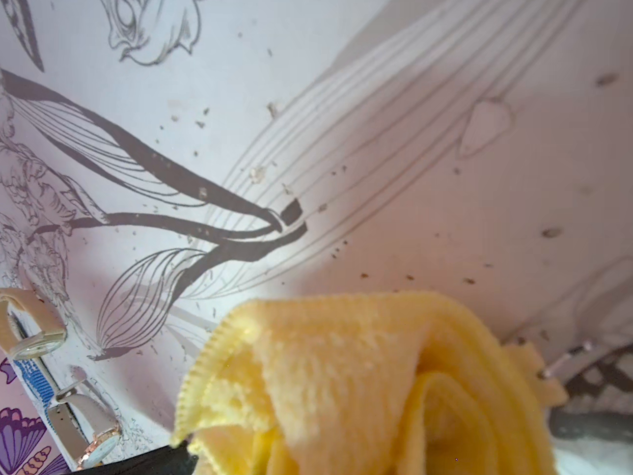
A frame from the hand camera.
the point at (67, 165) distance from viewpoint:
17.6 cm.
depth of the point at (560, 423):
7.1 cm.
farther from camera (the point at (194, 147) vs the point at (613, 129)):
The point at (194, 147).
